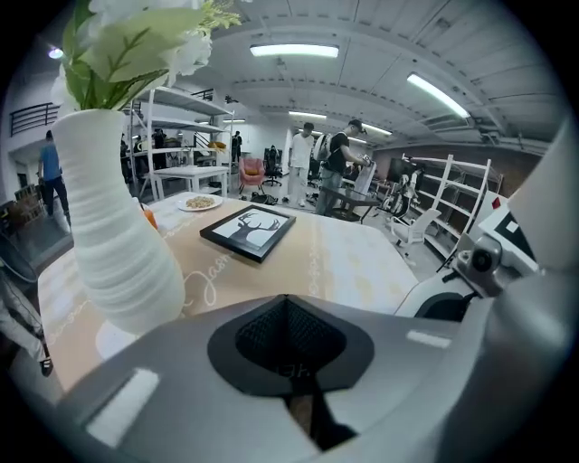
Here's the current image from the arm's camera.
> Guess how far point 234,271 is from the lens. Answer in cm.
20.5 cm
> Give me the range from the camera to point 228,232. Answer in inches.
11.1 in
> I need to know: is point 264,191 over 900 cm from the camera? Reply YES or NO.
NO
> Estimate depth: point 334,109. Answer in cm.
336.4 cm
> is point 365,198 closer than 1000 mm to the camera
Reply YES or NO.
NO
